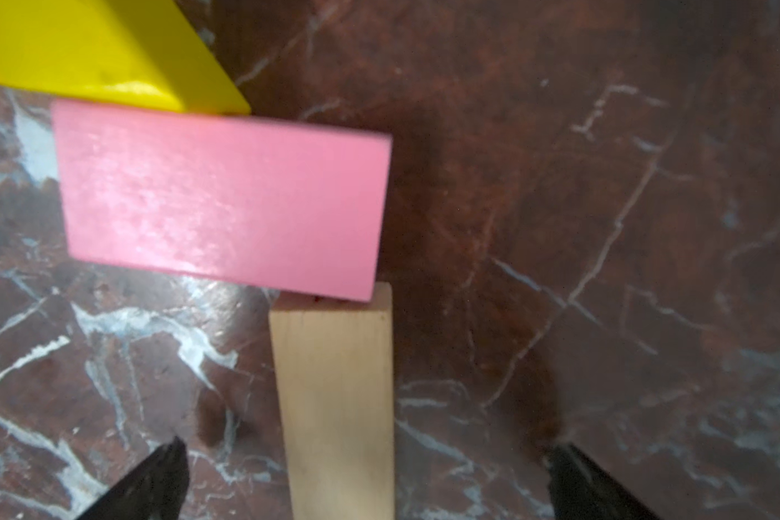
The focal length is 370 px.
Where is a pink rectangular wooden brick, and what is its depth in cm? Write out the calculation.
Position in the image: (237, 199)
Edges: (60, 177), (382, 218)
Apparent span = √((382 - 60)² + (218 - 177)²) = 325 px
Real span ≈ 6.0 cm
Distance = focal length × real span / apparent span = 370 × 6.0 / 325 = 6.8 cm
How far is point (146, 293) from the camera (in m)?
0.092
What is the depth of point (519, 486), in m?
0.101
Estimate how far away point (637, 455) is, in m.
0.096
